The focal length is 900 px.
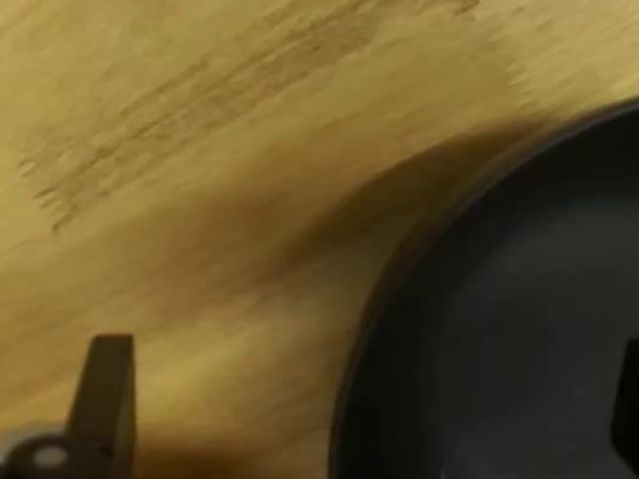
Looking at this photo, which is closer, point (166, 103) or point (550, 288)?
point (166, 103)

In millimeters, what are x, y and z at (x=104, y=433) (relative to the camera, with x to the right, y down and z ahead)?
(-30, 27, 121)

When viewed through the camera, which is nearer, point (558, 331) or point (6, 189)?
point (6, 189)

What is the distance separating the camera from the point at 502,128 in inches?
10.38

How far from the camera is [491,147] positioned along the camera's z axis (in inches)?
10.42

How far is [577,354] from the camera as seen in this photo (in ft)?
0.910

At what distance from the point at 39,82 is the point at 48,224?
41 mm

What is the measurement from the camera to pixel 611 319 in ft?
0.904

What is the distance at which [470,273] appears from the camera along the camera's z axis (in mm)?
263

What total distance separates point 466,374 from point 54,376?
12.4 cm

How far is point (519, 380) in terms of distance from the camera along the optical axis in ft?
0.908

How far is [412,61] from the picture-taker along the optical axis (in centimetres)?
25.6

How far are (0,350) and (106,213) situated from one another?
5.4cm

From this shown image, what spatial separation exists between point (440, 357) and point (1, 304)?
0.429 feet

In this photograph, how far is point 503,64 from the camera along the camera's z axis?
10.21 inches

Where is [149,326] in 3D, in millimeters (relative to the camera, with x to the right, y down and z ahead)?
(-51, 26, 266)

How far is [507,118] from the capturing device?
0.263 m

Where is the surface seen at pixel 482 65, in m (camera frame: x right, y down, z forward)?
(0.044, -0.048, 0.259)

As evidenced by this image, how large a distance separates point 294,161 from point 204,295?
0.158 ft

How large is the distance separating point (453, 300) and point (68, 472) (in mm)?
172
